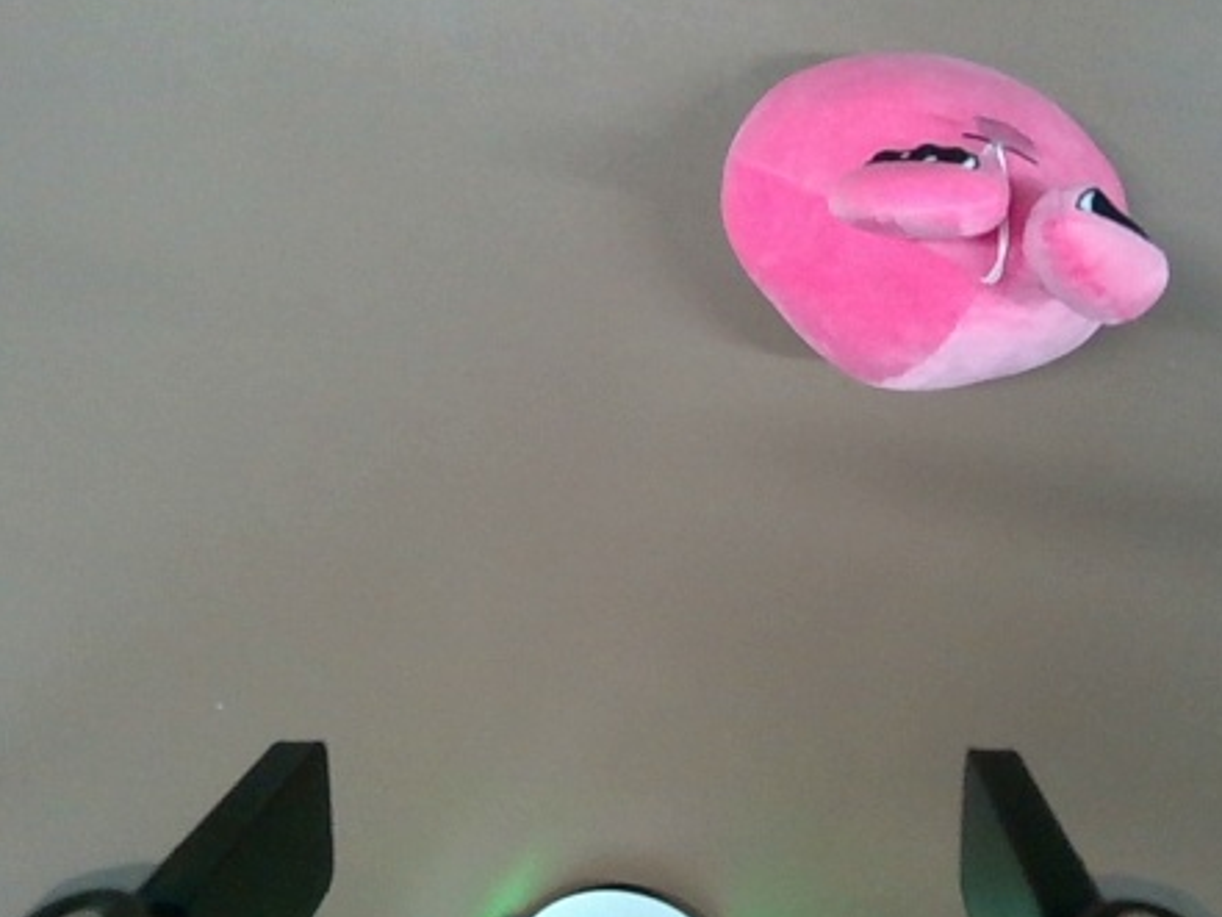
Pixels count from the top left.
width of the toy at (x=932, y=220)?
14.9 centimeters.
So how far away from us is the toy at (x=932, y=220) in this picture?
37.5 centimeters.
